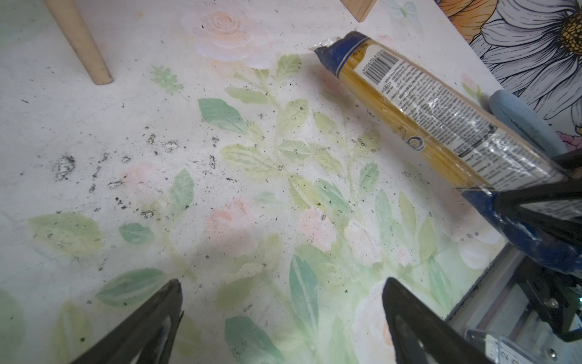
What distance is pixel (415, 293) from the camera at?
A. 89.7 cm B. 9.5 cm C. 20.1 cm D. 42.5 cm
C.
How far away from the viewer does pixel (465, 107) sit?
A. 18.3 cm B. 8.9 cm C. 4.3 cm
A.
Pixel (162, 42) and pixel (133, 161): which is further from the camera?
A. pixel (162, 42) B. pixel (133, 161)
A.
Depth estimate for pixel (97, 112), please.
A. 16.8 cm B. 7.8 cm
A.
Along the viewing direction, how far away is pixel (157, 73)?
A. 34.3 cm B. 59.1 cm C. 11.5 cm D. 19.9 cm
D.
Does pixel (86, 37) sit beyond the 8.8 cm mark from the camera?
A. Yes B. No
A.
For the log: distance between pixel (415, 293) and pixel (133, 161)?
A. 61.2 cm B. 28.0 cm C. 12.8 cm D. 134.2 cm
B.
